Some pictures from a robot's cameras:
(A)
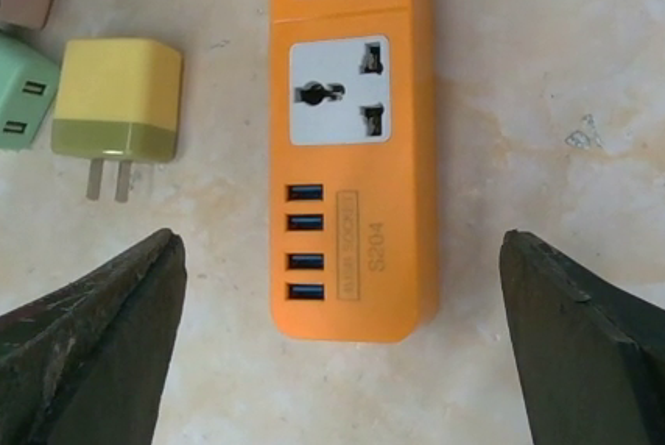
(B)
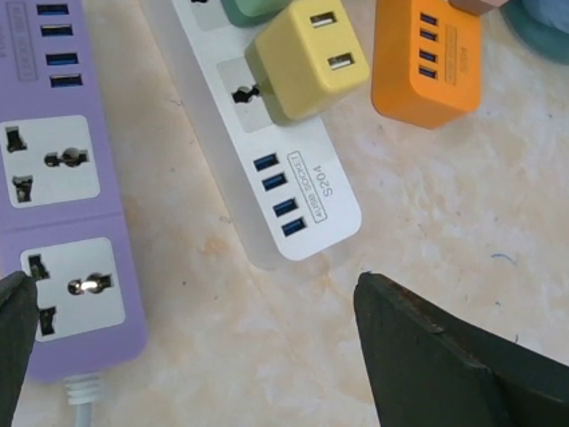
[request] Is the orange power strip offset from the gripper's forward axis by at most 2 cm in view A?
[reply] Nope
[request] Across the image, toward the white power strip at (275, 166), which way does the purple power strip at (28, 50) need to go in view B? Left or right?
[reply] Right
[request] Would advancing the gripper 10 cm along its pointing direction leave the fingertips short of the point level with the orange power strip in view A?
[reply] Nope
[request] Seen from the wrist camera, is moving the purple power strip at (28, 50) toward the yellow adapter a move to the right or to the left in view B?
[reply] Right
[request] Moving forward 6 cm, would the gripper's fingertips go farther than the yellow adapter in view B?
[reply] Nope
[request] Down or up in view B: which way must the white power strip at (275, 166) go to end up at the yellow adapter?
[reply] Up
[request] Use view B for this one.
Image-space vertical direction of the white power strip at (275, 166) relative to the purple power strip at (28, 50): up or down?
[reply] Down
